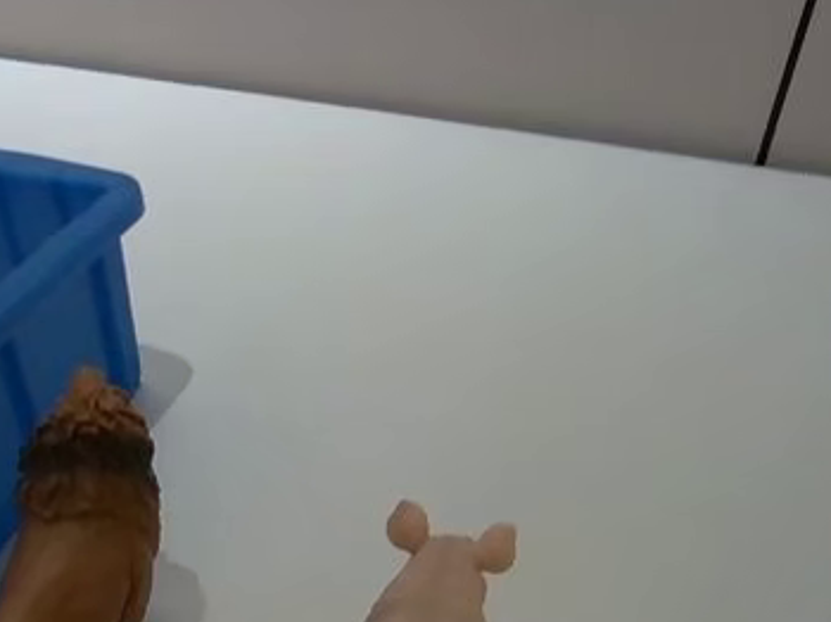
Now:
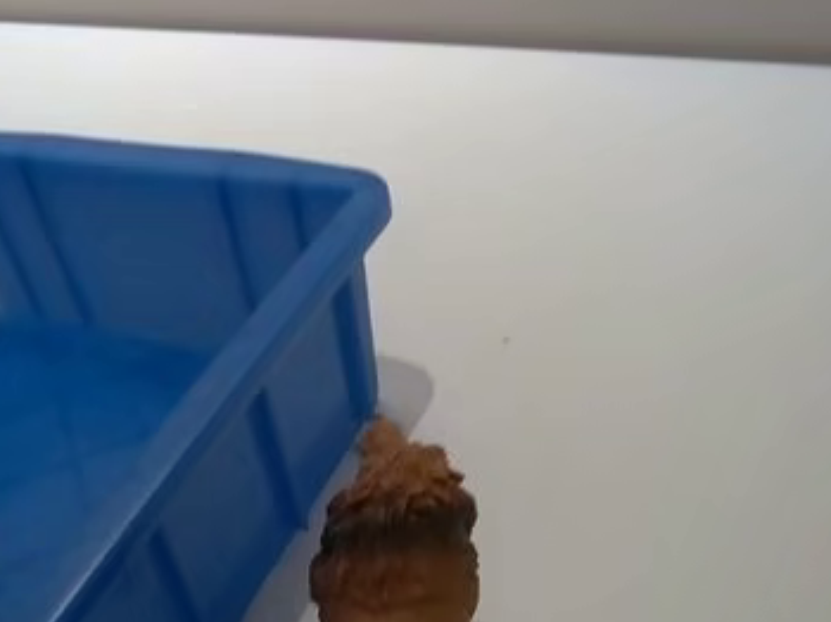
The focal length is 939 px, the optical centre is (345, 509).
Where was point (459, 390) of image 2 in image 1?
[213, 377]
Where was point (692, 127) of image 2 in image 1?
[439, 176]
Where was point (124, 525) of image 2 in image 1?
out of view
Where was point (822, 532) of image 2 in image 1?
[498, 493]
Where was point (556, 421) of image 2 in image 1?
[293, 404]
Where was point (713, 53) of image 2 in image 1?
[465, 120]
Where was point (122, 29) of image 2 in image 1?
out of view
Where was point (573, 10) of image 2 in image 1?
[349, 73]
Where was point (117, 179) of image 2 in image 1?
out of view
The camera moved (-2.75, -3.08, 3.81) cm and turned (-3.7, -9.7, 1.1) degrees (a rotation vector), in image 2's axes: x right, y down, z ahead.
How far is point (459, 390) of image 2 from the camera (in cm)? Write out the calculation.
In image 1: (213, 377)
Lens distortion: small
Without the rotation = (213, 377) rotated by (3.7, 9.7, -1.1) degrees = (369, 317)
Shift in x = 369 - 459 = -90 px
Pixels from centre = 369 - 345 = 24 px
Depth = (focal length * move right - pixels from centre * move ahead) / shift = (939 * (-2.75) - 24 * 3.81) / (-90) = (-2582.25 - 91.44) / (-90) = -2673.69 / (-90) = 29.7 cm
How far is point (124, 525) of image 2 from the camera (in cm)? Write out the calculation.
In image 1: out of view, so can't triangulate
Depth ~ 17.9 cm
